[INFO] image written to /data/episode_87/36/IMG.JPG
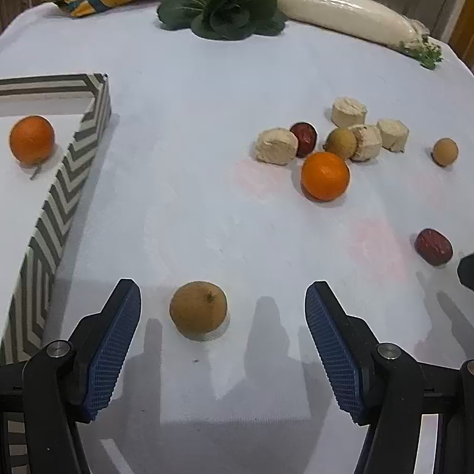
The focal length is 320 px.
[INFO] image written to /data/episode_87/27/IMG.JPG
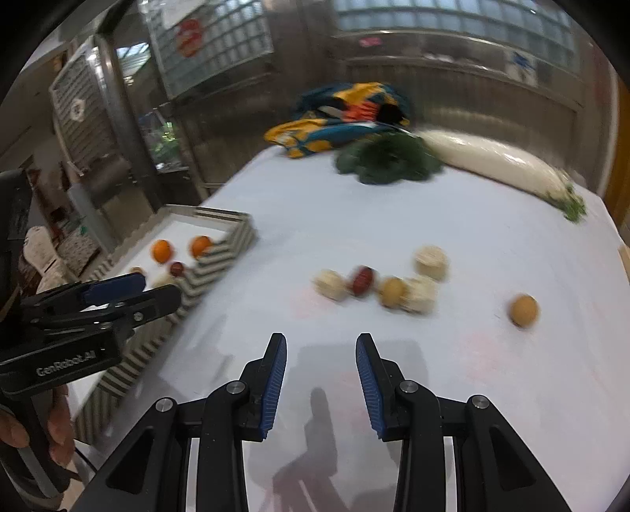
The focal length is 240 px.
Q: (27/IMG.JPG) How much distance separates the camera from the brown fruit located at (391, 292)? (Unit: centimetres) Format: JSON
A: {"estimate_cm": 18.0}
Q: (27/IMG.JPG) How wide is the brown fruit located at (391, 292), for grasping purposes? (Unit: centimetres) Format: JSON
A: {"estimate_cm": 2.3}
